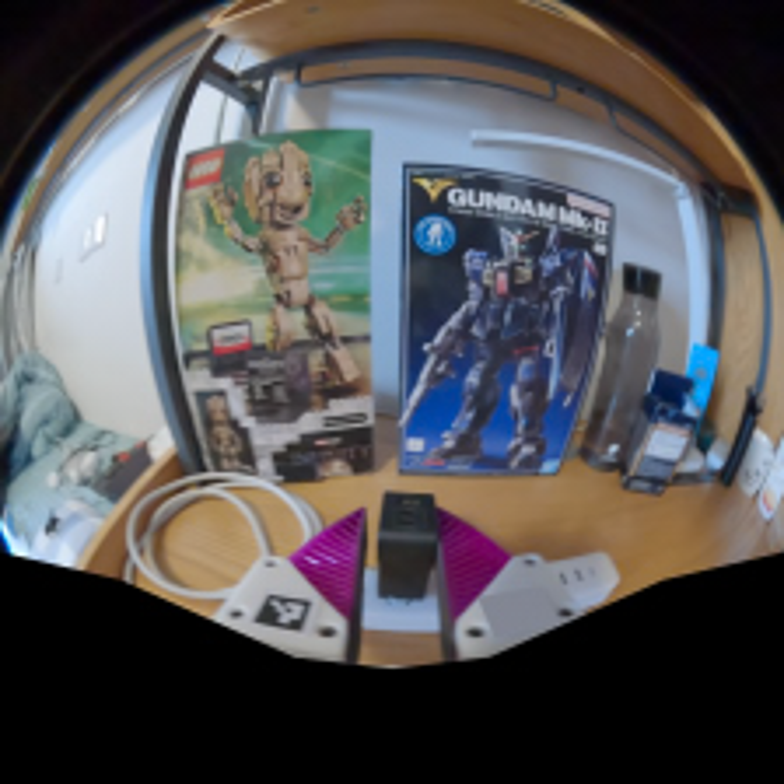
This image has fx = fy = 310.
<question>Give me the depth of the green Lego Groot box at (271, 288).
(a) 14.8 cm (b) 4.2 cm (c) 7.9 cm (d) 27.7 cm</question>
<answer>d</answer>
